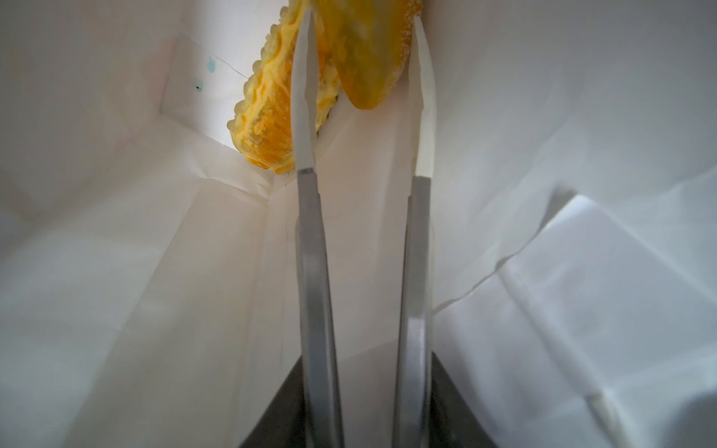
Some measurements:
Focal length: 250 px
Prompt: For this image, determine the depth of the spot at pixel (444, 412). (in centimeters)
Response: 6.1cm

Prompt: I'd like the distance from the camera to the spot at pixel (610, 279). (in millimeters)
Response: 64mm

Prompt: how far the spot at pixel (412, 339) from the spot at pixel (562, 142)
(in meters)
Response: 0.068m

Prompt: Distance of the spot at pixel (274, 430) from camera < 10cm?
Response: Yes

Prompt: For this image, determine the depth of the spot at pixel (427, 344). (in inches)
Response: 2.9in

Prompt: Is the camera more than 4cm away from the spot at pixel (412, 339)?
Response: Yes

